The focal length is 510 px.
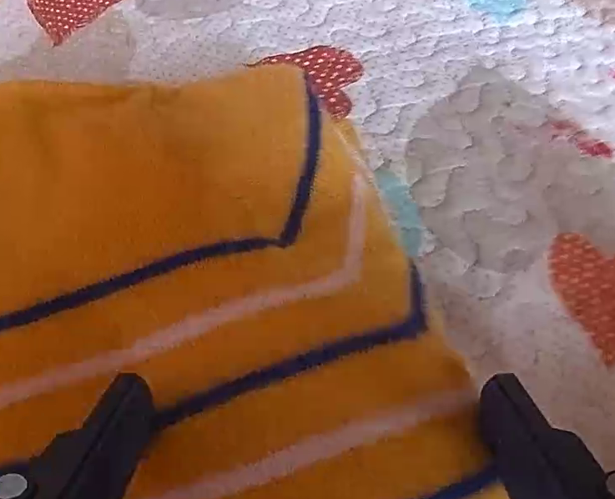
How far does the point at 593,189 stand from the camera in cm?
22.1

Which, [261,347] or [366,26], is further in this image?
[366,26]

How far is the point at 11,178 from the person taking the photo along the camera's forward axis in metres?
0.16

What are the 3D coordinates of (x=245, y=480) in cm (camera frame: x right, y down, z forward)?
(-1.4, 5.1, 10.4)

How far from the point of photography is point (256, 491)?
103 millimetres

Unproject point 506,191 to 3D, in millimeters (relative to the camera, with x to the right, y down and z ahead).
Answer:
(90, -26, 220)

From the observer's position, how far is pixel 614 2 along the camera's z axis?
303 millimetres

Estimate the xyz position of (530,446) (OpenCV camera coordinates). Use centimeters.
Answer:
(4.2, 3.8, 8.6)

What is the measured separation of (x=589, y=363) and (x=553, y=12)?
0.24 meters

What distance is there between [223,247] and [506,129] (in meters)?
0.17

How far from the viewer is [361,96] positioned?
24.7 cm

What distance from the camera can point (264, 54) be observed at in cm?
26.5

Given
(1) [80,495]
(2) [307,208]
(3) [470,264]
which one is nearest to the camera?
(1) [80,495]

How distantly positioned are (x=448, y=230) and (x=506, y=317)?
0.04m

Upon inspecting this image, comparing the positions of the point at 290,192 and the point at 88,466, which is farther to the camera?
the point at 290,192

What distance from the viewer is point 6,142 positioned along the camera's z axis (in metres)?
0.17

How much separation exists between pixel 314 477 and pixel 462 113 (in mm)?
198

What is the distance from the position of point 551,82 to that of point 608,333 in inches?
5.87

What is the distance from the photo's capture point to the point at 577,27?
285 millimetres

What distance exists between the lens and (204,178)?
0.520ft

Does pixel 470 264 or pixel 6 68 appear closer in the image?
pixel 470 264

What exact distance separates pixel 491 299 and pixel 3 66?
299 mm

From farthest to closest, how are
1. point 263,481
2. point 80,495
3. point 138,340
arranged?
point 138,340 > point 263,481 > point 80,495
